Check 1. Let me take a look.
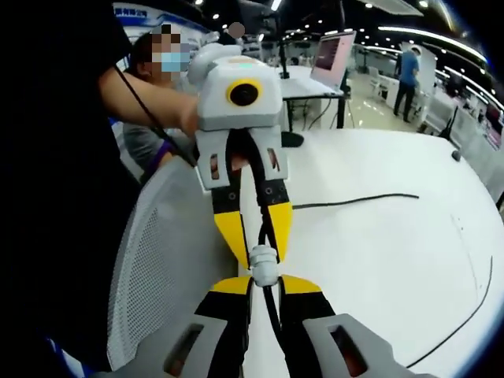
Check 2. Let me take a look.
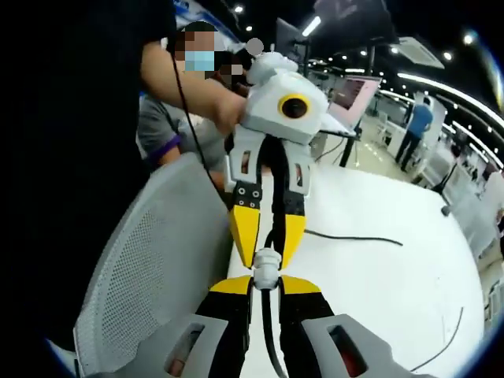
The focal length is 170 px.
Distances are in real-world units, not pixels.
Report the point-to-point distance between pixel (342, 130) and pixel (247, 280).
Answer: I'd say 579 millimetres.
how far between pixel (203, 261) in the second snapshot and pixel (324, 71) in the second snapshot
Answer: It comes to 5704 millimetres.
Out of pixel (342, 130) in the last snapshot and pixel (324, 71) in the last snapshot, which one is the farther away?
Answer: pixel (324, 71) in the last snapshot
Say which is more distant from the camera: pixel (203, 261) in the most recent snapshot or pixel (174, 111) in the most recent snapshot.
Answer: pixel (174, 111) in the most recent snapshot
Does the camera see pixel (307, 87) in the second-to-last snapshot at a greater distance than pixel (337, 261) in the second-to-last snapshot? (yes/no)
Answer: Yes.
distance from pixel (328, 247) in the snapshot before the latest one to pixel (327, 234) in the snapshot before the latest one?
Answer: About 26 millimetres, straight-line.
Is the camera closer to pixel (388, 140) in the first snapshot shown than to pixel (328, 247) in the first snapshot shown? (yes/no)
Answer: No.
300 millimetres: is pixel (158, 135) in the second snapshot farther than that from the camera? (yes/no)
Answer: Yes.
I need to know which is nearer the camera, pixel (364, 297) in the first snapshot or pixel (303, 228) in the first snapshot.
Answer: Pixel (364, 297) in the first snapshot, by the look of it.
